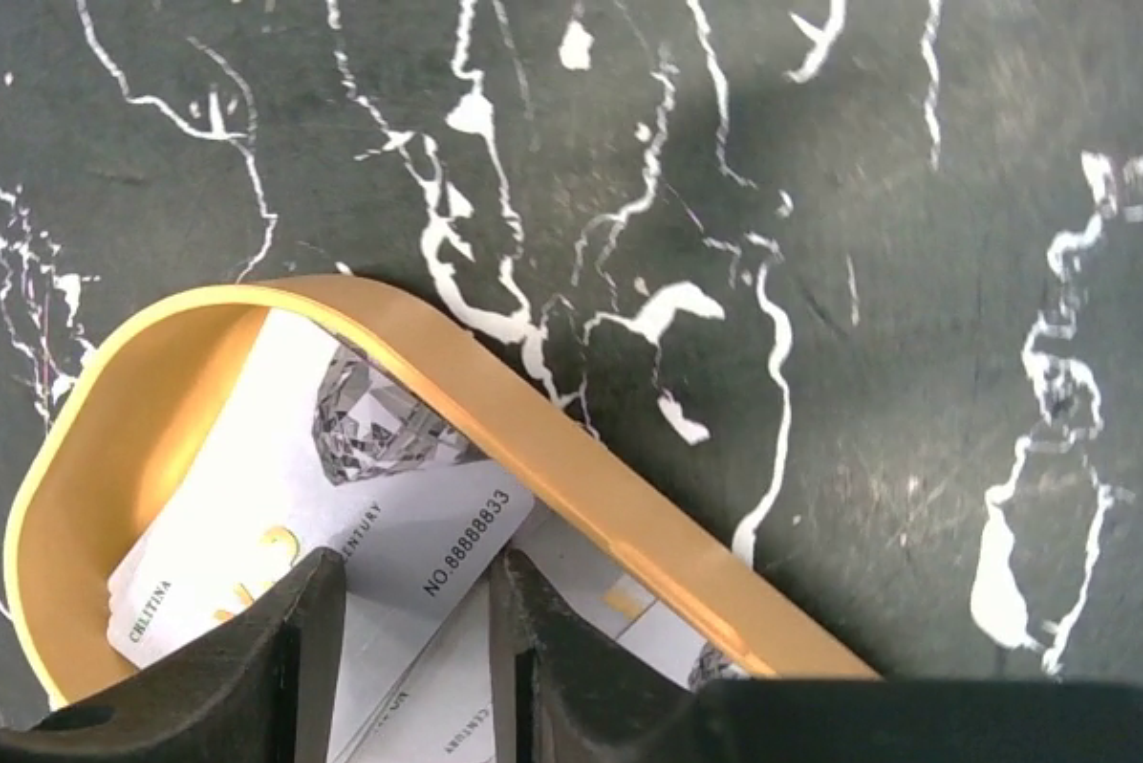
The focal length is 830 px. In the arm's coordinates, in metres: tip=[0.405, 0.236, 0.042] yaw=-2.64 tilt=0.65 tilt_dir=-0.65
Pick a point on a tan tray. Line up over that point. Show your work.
Tan tray: pixel (148, 396)
Where the gripper would land: (420, 556)
Offset right in the picture ≈ -0.052 m
Offset up in the picture ≈ 0.027 m
Picture right, in the arm's axes = (cos(yaw), sin(yaw)) = (cos(-2.64), sin(-2.64)) = (-0.877, -0.481)
Picture up, in the arm's axes = (-sin(yaw), cos(yaw)) = (0.481, -0.877)
Move = offset right × picture right + offset up × picture up = -0.052 × (-0.877, -0.481) + 0.027 × (0.481, -0.877) = (0.059, 0.001) m
Goal = tip + move = (0.405, 0.236) + (0.059, 0.001) = (0.464, 0.237) m
Length of the move = √(0.059² + 0.001²) = 0.059 m
Lined up already (within 0.02 m)? 0.059 ≥ 0.02, so no
